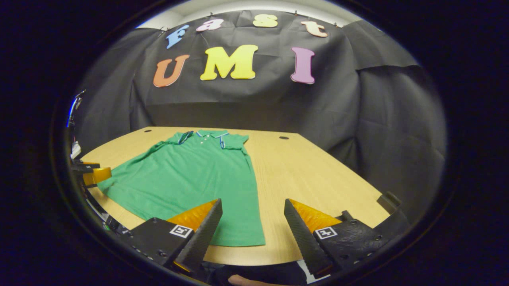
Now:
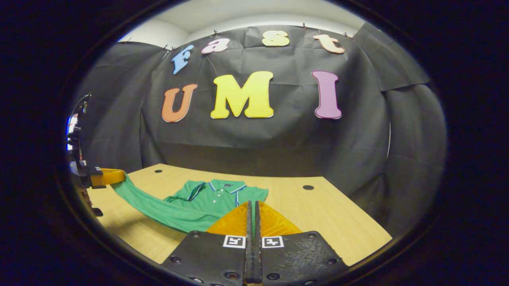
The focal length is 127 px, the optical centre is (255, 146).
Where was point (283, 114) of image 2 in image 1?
[263, 77]
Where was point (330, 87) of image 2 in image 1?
[306, 60]
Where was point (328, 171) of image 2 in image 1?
[302, 128]
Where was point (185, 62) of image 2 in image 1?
[179, 38]
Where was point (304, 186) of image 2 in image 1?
[280, 137]
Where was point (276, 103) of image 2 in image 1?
[258, 68]
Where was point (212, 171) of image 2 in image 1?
[198, 126]
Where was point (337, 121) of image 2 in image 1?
[311, 86]
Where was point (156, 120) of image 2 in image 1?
[147, 87]
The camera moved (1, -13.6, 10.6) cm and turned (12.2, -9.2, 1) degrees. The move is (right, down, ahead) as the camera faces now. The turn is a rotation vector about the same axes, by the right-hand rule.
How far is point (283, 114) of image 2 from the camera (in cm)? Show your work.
Same point in image 1: (263, 77)
Lens distortion: too large to triangulate
Depth ≈ 59.8 cm
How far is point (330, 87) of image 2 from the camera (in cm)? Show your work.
Same point in image 1: (306, 60)
Lens distortion: too large to triangulate
Depth ≈ 51.1 cm
